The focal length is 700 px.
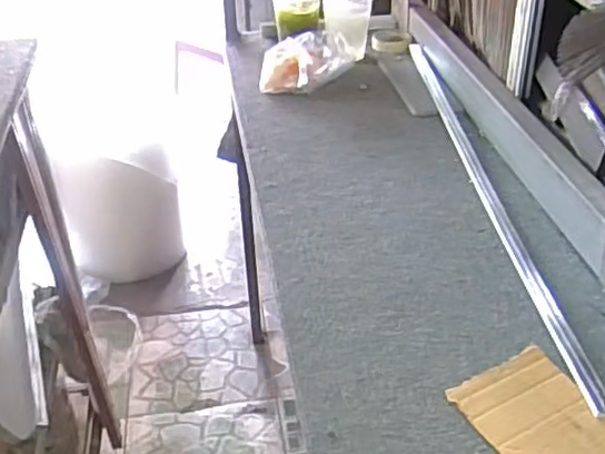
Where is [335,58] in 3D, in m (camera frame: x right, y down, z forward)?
(0.070, -0.358, 1.489)

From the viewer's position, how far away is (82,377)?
1.617 meters

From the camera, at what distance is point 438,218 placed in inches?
41.42

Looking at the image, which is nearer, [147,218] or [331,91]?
[331,91]

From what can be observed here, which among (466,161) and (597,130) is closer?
(597,130)

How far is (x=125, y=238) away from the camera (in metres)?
2.703

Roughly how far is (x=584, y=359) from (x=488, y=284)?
16.4 cm

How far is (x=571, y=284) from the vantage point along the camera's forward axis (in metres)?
0.905

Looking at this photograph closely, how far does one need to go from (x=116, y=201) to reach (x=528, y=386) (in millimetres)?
2120

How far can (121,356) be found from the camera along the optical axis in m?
2.324

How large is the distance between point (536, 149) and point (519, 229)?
0.160 meters

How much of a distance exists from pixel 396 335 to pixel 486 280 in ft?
0.543

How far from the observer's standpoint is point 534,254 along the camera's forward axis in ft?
3.147

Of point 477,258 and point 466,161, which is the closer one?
point 477,258

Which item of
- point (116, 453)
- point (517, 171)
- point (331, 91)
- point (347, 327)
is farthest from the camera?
point (116, 453)

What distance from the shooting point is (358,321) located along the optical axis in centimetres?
86.0

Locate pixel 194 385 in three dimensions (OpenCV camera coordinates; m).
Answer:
(-0.341, 0.499, 2.223)

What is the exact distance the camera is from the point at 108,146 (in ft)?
8.530

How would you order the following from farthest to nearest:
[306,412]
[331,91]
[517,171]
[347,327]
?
[331,91] > [517,171] > [347,327] > [306,412]

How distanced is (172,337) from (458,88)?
144.6cm

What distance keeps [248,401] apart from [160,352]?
15.19 inches

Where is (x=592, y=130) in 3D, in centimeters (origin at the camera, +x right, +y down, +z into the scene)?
(43.5, -14.5, 103.3)

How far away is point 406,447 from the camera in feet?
2.284
